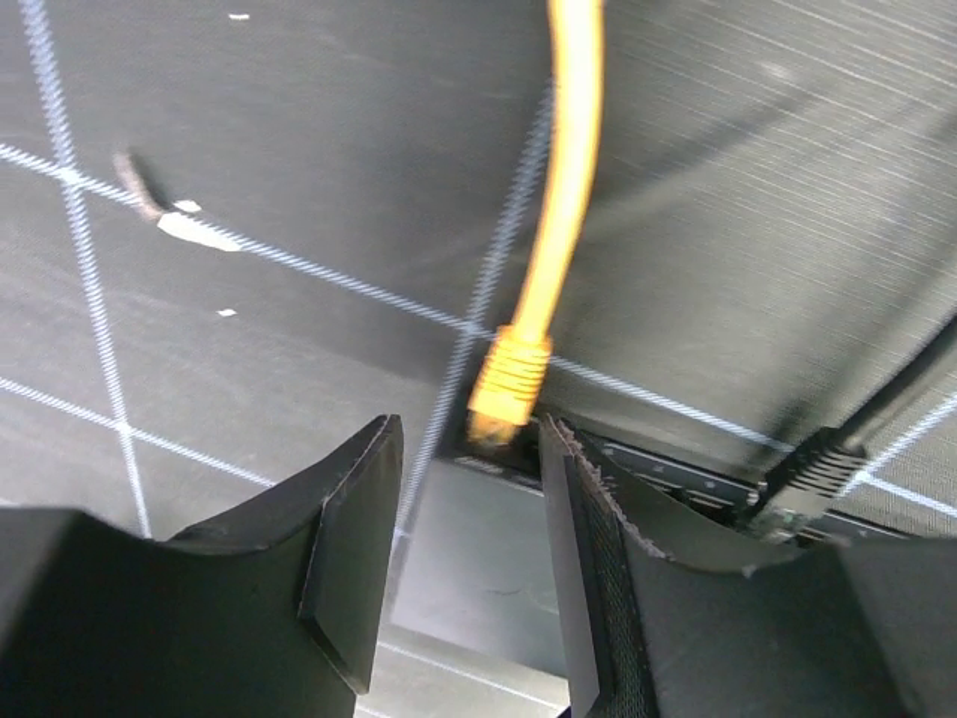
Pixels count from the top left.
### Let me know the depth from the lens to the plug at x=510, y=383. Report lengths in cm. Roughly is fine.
About 13 centimeters from the camera.

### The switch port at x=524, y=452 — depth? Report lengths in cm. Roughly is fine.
I'd estimate 15 centimeters.

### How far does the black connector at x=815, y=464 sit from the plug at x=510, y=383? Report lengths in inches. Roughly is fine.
It's about 3 inches.

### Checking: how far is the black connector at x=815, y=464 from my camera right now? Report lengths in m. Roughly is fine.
Approximately 0.13 meters.

